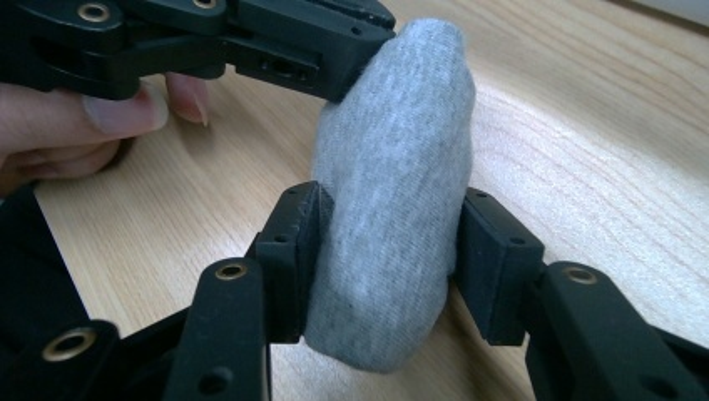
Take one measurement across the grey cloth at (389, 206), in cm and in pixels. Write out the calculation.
Physical size ~ 7.2 cm
Endpoints: (381, 371), (398, 36)
Apparent size = sqrt((398 - 381)**2 + (371 - 36)**2) = 335 px
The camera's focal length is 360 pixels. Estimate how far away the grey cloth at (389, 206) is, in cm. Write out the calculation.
Depth = focal length * physical size / apparent size = 360 * 7.2 / 335 = 7.7 cm
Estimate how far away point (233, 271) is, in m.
0.07
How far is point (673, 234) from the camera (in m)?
0.10
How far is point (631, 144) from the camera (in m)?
0.11
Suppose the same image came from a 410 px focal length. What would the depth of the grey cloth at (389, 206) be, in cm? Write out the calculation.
Depth = focal length * physical size / apparent size = 410 * 7.2 / 335 = 8.8 cm
